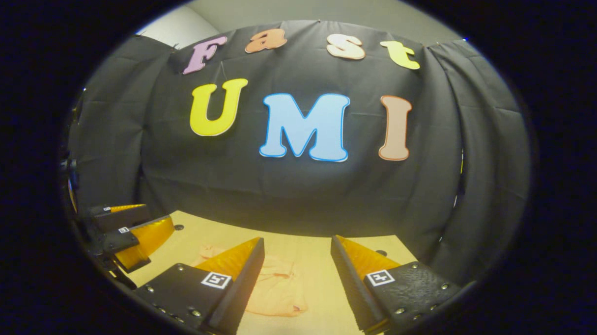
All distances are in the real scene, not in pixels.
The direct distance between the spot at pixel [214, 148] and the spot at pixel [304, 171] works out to 16 in.
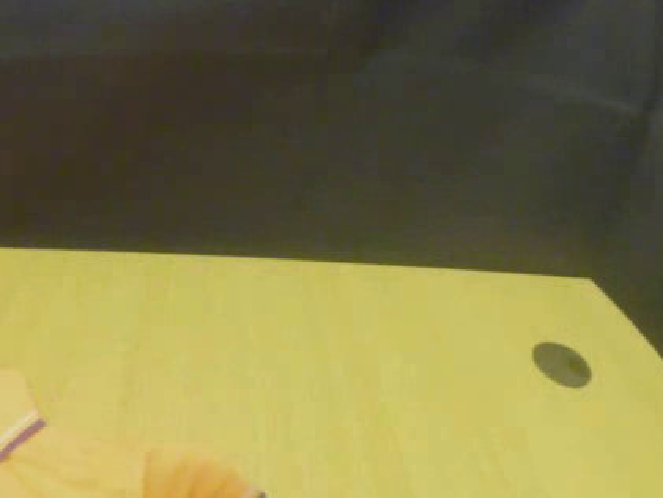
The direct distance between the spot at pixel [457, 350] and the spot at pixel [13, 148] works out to 15 in.
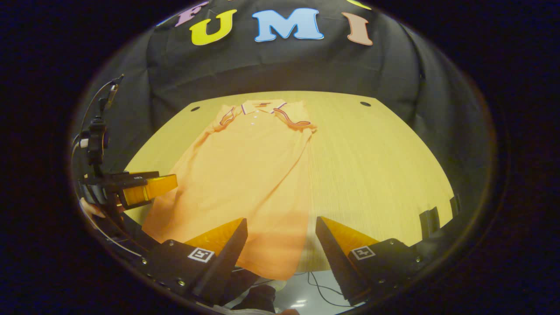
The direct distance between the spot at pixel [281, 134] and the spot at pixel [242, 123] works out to 5 in.
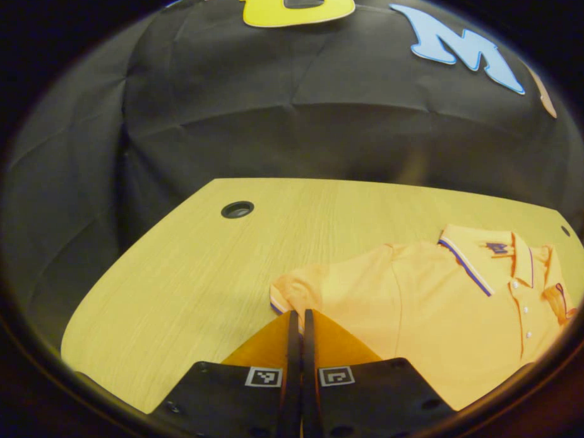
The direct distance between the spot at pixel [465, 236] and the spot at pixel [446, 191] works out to 7 in.
